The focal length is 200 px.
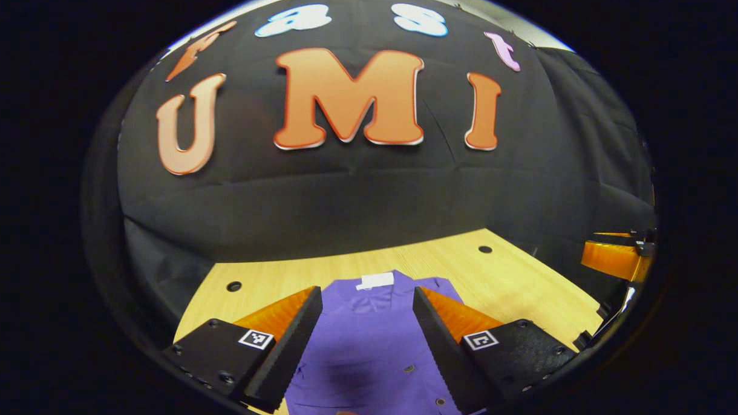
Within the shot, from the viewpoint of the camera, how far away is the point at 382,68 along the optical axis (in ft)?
1.150

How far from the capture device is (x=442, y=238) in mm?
686

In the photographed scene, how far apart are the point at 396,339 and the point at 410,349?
3.6cm

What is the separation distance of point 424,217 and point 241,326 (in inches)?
22.82

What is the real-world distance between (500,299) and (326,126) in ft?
2.201

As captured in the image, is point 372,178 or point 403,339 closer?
point 403,339

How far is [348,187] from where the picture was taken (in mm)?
494

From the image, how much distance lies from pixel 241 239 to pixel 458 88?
815 millimetres

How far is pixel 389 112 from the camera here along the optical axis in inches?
16.46

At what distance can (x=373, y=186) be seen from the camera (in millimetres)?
508

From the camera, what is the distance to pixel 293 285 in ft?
1.524

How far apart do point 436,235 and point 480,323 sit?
59.4 centimetres

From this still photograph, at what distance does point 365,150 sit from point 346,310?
422 mm

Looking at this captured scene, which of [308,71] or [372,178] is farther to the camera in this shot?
[372,178]

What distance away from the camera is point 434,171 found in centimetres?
51.6

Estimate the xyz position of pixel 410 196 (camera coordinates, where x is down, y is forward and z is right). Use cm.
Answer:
(-3.5, 55.1, 12.0)

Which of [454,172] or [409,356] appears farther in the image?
[454,172]

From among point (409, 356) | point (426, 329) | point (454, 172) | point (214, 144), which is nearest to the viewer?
point (426, 329)

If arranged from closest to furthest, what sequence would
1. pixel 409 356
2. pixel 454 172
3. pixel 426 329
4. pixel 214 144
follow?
pixel 426 329
pixel 409 356
pixel 214 144
pixel 454 172

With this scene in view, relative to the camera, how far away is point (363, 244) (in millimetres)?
598

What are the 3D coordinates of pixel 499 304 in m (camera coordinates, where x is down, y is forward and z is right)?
(0.281, 0.356, 0.341)

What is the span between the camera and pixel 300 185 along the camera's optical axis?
456mm

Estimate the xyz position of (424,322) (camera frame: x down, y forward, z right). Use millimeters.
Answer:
(90, 109, 39)
